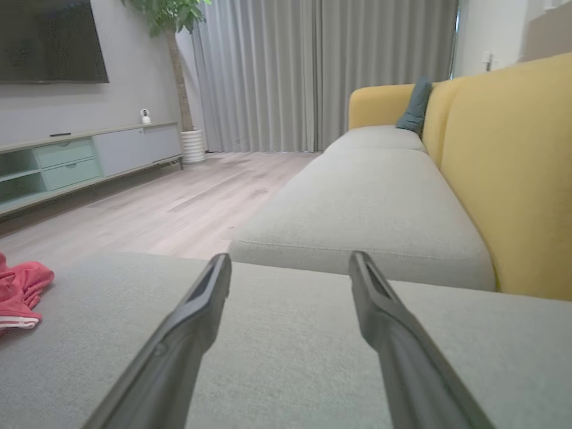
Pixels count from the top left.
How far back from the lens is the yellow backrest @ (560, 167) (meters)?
0.41m.
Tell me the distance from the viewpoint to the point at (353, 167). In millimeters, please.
1114mm.
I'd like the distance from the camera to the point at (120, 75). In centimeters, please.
287cm.
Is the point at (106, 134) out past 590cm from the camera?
No.
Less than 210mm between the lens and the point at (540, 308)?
No.
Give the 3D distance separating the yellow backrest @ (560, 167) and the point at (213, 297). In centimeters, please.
53cm.
